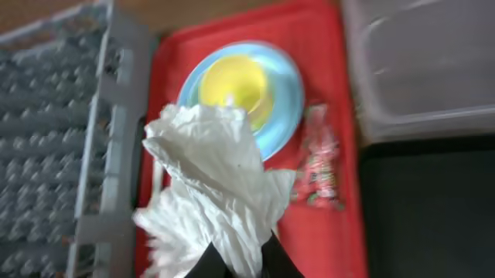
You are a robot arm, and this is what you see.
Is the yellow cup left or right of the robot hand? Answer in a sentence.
I'm going with left.
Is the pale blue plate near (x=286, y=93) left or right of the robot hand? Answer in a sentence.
I'm going with right.
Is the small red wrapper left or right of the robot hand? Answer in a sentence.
I'm going with right.
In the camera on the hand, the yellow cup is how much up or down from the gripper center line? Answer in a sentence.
It's 0.9 cm up.
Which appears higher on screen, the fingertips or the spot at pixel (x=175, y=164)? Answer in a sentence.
The spot at pixel (x=175, y=164) is higher in the photo.
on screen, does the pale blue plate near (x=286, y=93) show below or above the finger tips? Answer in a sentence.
The pale blue plate near (x=286, y=93) appears above the finger tips in the photo.
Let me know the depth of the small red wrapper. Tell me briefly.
Around 29.6 cm.
